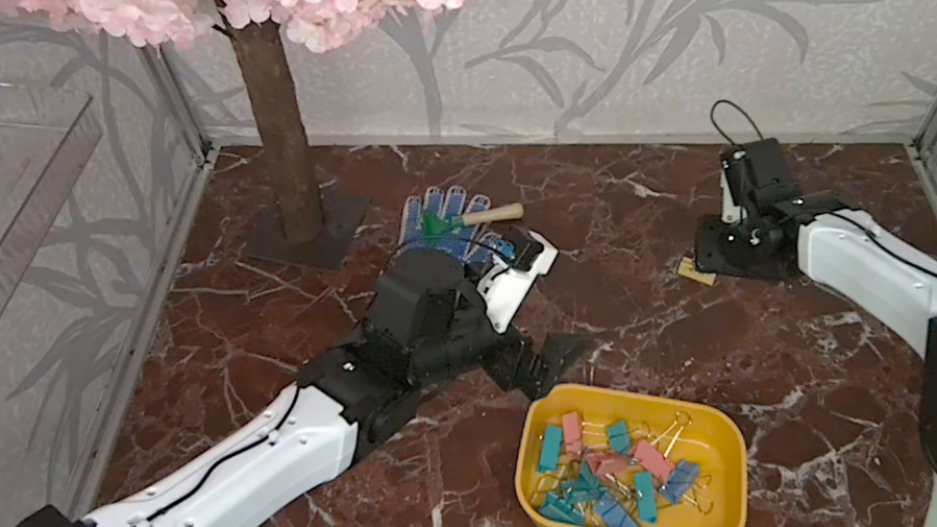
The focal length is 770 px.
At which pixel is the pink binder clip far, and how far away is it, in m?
(652, 459), 0.871 m
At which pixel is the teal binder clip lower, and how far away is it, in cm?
(551, 447), 88.9 cm
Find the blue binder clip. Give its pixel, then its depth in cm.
(686, 472), 87.8 cm
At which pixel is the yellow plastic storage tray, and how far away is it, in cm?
(713, 437), 90.2 cm
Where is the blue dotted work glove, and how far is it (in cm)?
(437, 216), 113.7 cm
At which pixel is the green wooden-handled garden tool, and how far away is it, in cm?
(435, 229), 111.9 cm
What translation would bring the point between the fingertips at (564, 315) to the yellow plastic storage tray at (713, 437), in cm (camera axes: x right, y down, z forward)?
18.0, 15.9, 11.4
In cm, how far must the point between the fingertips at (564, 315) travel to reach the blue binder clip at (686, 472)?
25.5
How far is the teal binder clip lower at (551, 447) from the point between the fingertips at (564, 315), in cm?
19.5
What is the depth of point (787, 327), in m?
1.019
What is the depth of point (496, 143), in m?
1.239
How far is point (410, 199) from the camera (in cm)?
115.6
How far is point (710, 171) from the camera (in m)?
1.202
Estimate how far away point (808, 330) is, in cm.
101.8
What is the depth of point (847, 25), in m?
1.121
